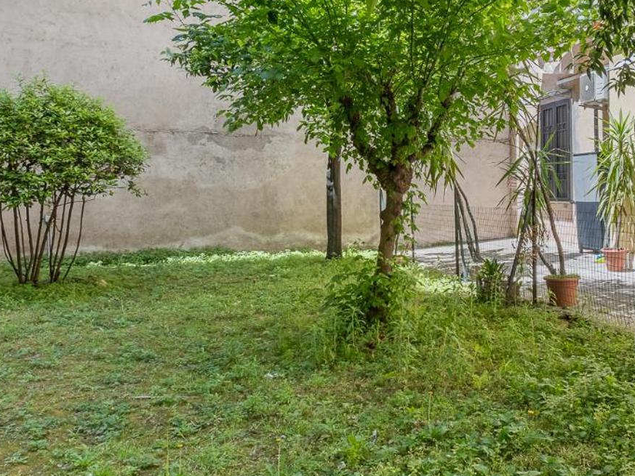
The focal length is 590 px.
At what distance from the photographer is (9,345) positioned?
4.97 m

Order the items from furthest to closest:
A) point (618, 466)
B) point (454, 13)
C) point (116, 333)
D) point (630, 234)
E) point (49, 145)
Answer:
point (630, 234) > point (49, 145) > point (116, 333) > point (454, 13) > point (618, 466)

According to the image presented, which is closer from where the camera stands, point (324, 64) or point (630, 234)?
point (324, 64)

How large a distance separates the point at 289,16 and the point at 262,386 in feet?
7.52

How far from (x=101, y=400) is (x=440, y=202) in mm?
8925

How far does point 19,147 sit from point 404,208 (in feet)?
13.8

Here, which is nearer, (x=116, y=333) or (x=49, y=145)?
(x=116, y=333)

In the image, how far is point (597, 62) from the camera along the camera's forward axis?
3126mm

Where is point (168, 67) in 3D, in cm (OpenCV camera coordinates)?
(-229, -280, 1015)

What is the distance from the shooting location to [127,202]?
10235 millimetres

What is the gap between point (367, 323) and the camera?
4.32 meters

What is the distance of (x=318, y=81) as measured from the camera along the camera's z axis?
3.91 m

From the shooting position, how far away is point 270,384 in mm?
3756

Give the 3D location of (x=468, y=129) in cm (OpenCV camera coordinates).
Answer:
(124, -88, 460)

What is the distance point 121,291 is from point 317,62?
422cm

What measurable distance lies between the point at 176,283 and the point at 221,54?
3.69 m

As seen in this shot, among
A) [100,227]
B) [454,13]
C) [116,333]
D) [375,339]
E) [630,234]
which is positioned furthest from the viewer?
[100,227]

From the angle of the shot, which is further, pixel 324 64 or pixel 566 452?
pixel 324 64

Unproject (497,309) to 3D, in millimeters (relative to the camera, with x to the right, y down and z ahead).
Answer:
(1667, 655, 5193)

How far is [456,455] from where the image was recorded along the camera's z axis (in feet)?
8.60

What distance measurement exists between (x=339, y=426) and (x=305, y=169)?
8.11 metres

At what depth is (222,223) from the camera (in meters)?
10.6

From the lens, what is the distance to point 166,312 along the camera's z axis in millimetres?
5951
